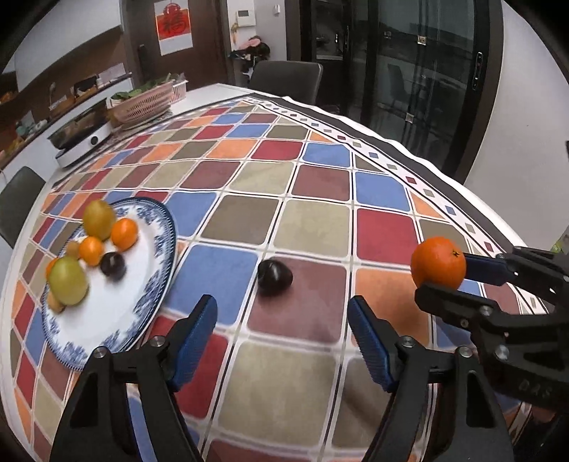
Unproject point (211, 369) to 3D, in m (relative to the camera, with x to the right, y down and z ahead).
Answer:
(-0.049, 0.088, 0.127)

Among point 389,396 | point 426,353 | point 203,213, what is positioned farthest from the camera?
point 203,213

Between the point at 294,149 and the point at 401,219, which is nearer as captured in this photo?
the point at 401,219

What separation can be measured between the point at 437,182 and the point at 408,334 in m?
0.245

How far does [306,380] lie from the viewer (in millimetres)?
122

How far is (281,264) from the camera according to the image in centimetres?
15.6

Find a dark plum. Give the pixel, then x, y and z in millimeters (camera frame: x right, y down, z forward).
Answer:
(275, 276), at (-5, 24, 151)

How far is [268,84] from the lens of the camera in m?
0.620

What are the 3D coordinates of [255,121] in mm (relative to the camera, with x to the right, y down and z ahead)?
(-55, -251, 404)

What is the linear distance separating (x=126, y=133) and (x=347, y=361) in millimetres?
775

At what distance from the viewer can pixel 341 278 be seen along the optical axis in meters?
0.170

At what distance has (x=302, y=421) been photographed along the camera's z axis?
0.103 meters

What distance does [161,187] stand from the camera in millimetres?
265

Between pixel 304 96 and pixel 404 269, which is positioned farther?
pixel 304 96

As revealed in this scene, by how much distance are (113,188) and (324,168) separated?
1.127 ft

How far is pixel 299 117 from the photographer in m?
0.409

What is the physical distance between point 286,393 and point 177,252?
0.155 metres

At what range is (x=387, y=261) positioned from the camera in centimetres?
17.9
